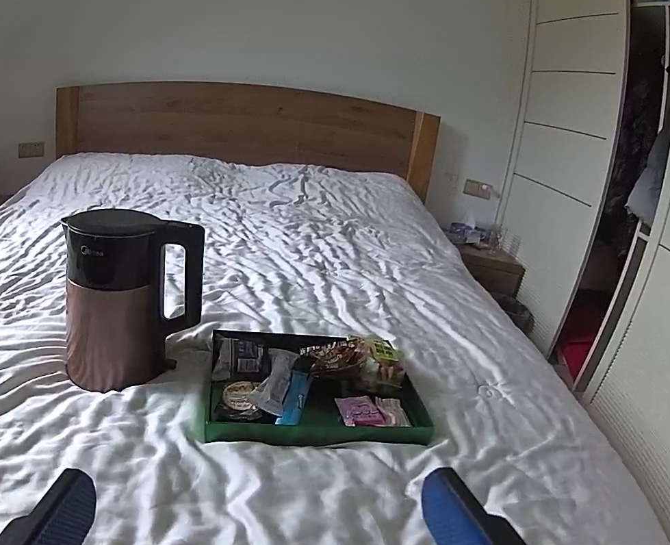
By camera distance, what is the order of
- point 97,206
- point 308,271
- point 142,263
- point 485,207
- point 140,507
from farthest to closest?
point 485,207 > point 97,206 > point 308,271 > point 142,263 > point 140,507

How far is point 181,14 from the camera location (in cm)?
166.5

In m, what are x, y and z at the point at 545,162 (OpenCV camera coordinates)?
(1.039, -0.571, 1.842)

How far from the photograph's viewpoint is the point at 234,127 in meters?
1.837

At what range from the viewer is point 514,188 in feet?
6.974

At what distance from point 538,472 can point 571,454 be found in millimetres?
91

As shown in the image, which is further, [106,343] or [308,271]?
[308,271]

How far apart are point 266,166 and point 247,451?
58.93 inches

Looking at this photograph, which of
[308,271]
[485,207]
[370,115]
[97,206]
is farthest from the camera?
[485,207]

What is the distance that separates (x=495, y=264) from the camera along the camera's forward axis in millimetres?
1934

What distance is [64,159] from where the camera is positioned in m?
1.514

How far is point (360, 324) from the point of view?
795 millimetres

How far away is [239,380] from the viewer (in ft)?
1.902

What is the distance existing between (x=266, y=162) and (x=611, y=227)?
1545mm

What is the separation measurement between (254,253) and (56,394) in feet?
2.115

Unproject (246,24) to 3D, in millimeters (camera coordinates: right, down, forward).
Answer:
(-354, -1204, 1742)

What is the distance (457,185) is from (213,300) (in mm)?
1736

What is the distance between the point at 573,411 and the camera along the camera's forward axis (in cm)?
64.3

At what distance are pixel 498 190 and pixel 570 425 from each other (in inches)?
71.58

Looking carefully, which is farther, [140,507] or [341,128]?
[341,128]

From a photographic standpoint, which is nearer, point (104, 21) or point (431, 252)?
point (431, 252)

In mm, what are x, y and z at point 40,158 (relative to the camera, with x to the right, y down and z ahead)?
(-1482, -683, 1774)

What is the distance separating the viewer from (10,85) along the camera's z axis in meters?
1.589
